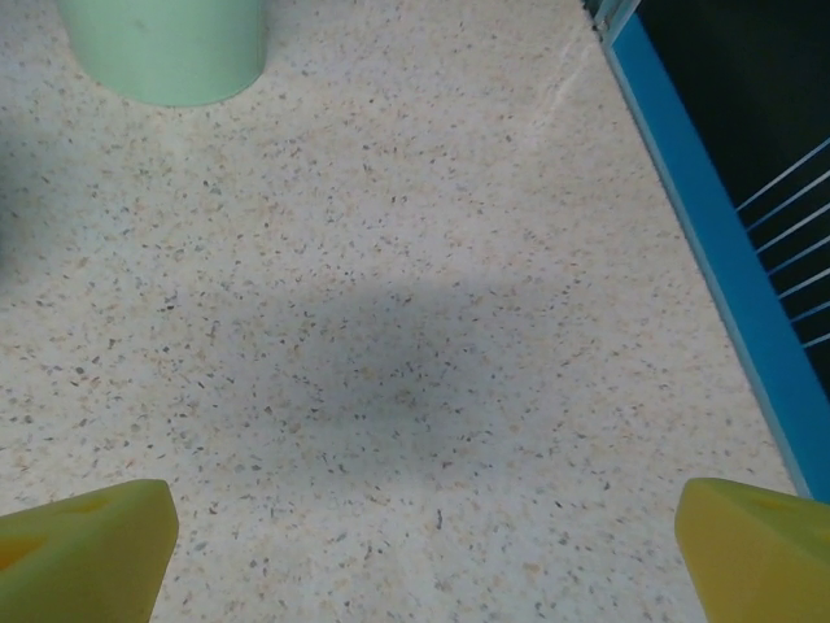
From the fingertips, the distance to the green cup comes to 261 mm.
